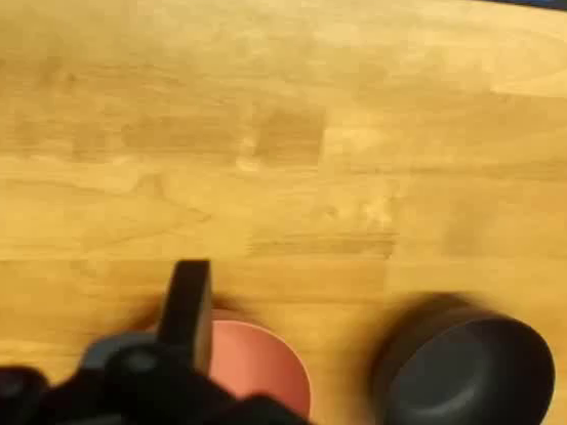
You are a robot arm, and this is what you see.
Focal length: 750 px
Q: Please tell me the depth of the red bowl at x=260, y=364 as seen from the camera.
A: Roughly 25.1in from the viewpoint.
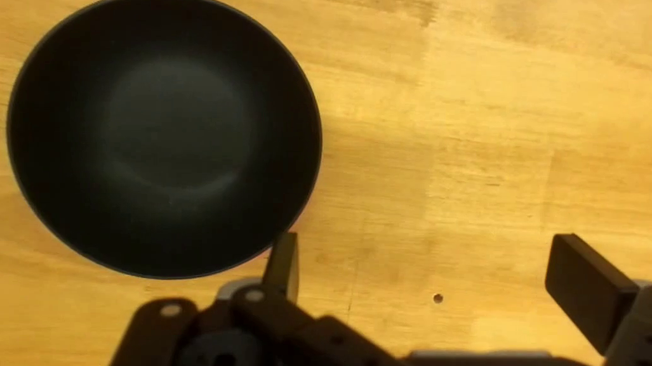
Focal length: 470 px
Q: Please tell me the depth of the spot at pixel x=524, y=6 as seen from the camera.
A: Roughly 14.6in from the viewpoint.
